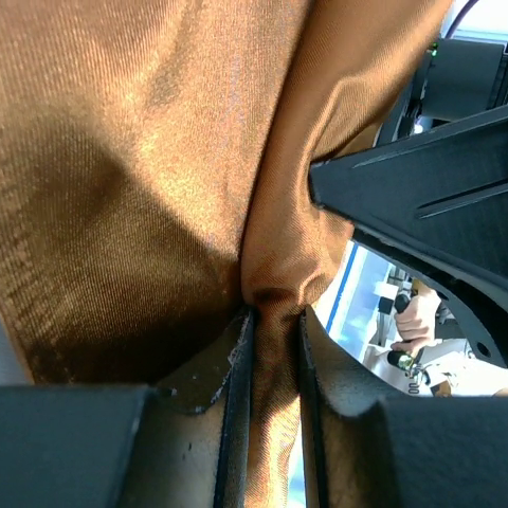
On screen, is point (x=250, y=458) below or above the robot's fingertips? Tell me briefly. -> In the image, point (x=250, y=458) is below the robot's fingertips.
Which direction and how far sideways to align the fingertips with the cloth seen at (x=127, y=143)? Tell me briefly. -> Close to 3 centimetres left.
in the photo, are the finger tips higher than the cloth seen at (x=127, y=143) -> No.
